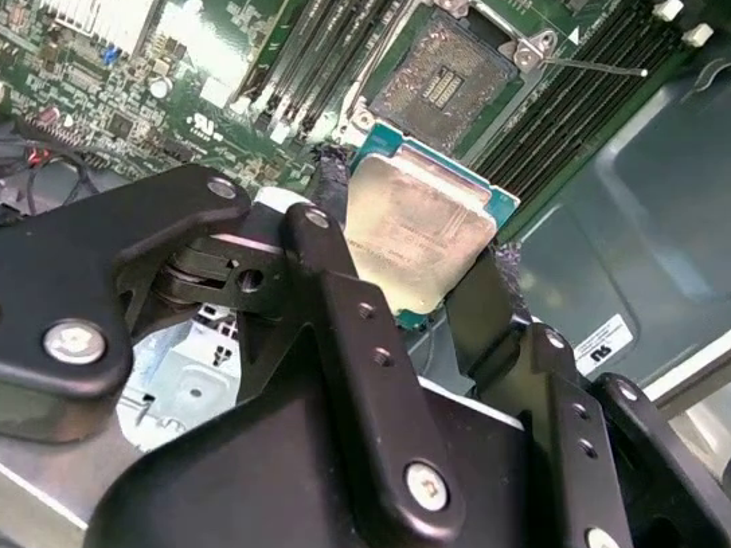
(1) Where along the depth axis is the thin silvery lever @ column 598, row 67, counting from the camera, in cm? Leave out the unit.
Solution: 25.6
(2) How far off is the cpu @ column 422, row 229 from whoever took this picture, in cm? Leave out the unit.
Solution: 14.4
(3) Guess how far the surface at column 203, row 231 is from the lens. (Unit: cm) Leave out the unit.
Solution: 9.5
(4) Which has the larger distance to the camera, the surface at column 556, row 472 or the surface at column 599, row 344?
Solution: surface at column 599, row 344
(5) What's the camera depth reading for the surface at column 112, row 289, in cm? Leave out the unit.
Solution: 7.1
